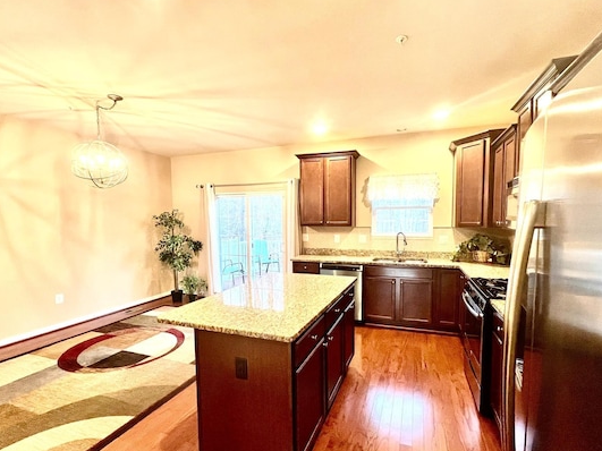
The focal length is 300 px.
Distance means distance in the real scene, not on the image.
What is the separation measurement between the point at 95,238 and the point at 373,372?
436cm

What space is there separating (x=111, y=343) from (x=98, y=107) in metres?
2.65

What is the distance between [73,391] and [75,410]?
1.07 ft

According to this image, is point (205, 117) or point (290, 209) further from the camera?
point (290, 209)

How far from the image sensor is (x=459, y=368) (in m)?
2.80

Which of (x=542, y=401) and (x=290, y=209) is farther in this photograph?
(x=290, y=209)

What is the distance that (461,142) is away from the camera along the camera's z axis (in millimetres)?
3745

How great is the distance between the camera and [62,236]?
4.24 m

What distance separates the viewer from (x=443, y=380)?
262 centimetres

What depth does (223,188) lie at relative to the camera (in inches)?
219

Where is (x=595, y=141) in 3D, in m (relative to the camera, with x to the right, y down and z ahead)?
(0.50, -0.14, 0.49)

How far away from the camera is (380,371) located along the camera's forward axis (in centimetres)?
282

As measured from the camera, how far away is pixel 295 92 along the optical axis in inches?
118

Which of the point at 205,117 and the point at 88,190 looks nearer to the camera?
the point at 205,117

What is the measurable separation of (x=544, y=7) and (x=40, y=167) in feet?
17.2

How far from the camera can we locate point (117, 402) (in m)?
2.38

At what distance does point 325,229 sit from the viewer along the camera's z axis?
4871mm

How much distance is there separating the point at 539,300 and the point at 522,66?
100 inches

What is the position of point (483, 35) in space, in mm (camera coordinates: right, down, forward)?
(1230, -1266, 2028)

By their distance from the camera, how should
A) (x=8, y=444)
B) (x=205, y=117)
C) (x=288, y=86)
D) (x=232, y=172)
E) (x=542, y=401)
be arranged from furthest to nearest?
(x=232, y=172) → (x=205, y=117) → (x=288, y=86) → (x=8, y=444) → (x=542, y=401)

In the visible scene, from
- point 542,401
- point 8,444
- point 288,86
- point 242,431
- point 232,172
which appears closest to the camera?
point 542,401

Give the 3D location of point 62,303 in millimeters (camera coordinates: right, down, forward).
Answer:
(-3221, 1073, 4200)

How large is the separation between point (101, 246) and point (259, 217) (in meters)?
2.44
